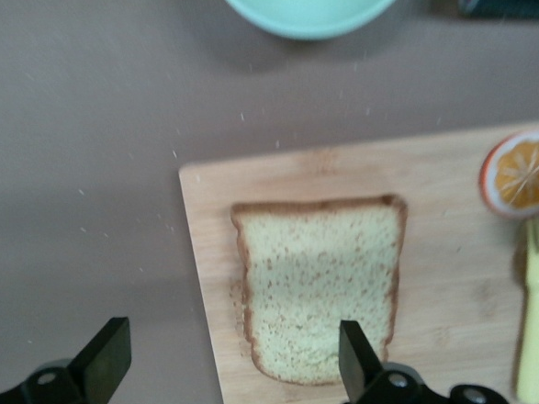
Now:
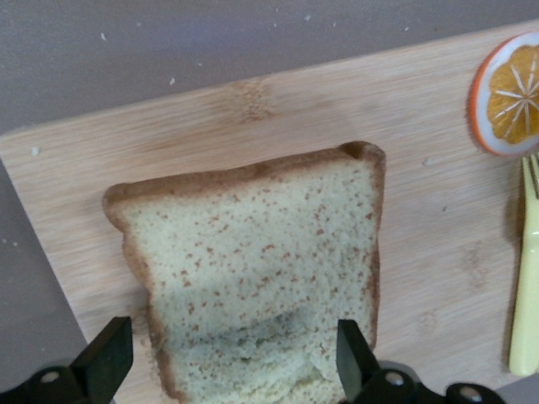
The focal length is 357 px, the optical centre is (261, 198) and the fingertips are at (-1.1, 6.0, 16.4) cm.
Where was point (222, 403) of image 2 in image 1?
[279, 354]
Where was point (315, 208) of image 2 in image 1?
[356, 234]
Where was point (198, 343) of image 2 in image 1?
[270, 308]
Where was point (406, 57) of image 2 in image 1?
[432, 142]
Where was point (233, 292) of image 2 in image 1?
[297, 279]
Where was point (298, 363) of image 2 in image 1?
[334, 339]
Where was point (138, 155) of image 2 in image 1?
[252, 187]
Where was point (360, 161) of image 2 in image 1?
[389, 207]
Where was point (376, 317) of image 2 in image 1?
[393, 317]
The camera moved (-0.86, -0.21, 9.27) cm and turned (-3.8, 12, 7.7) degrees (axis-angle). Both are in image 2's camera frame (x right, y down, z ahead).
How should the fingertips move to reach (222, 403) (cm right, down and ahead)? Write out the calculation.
Match in image 1: (279, 354)
Lens distortion: small
With the camera's turn undone = (279, 354) rotated by (3.8, -12, -7.7) degrees = (223, 329)
Disparity in y = 329 - 403 = -74 px
Pixels from centre = 329 - 198 = 131 px
Depth = (focal length × move down - pixels from centre × move ahead) / disparity = (357 × (-0.21) - 131 × 9.27) / (-74) = (-74.97 - 1214.37) / (-74) = -1289.34 / (-74) = 17.4 cm
Right of the camera = (x - centre x) × depth / focal length = (222 - 261) × 17.4 / 357 = -1.9 cm
Down from the camera = (y - centre y) × depth / focal length = (403 - 198) × 17.4 / 357 = 10.0 cm
Offset = (right, down, depth) - fingertips = (-1.9, 10.0, 17.4) - (-1.1, 6.0, 16.4) = (-0.8, 4.0, 1.0) cm
Between the fingers? no
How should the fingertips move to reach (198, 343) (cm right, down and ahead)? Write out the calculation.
Match in image 1: (270, 308)
Lens distortion: small
With the camera's turn undone = (270, 308) rotated by (3.8, -12, -7.7) degrees = (208, 287)
Disparity in y = 287 - 343 = -56 px
Pixels from centre = 287 - 198 = 89 px
Depth = (focal length × move down - pixels from centre × move ahead) / disparity = (357 × (-0.21) - 89 × 9.27) / (-56) = (-74.97 - 825.03) / (-56) = -900 / (-56) = 16.1 cm
Right of the camera = (x - centre x) × depth / focal length = (198 - 261) × 16.1 / 357 = -2.8 cm
Down from the camera = (y - centre y) × depth / focal length = (343 - 198) × 16.1 / 357 = 6.5 cm
Offset = (right, down, depth) - fingertips = (-2.8, 6.5, 16.1) - (-1.1, 6.0, 16.4) = (-1.7, 0.5, -0.3) cm
Between the fingers? yes
